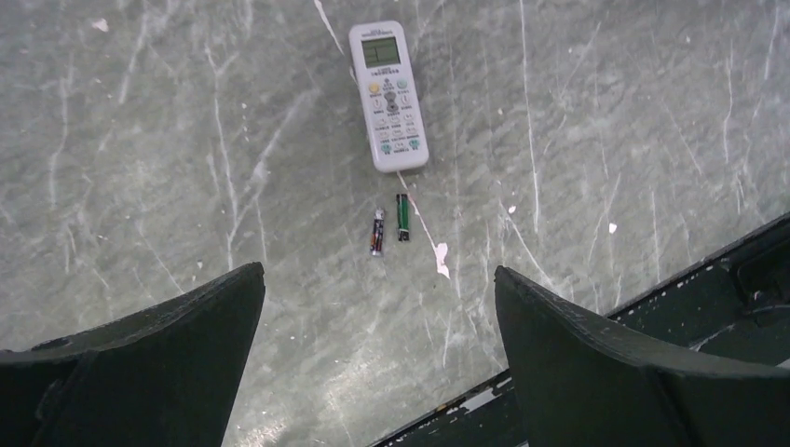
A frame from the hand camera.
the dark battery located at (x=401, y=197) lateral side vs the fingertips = right
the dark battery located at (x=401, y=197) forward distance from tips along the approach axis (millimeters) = 168
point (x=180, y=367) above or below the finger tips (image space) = below
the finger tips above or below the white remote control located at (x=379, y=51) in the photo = below
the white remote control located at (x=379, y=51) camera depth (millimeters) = 352
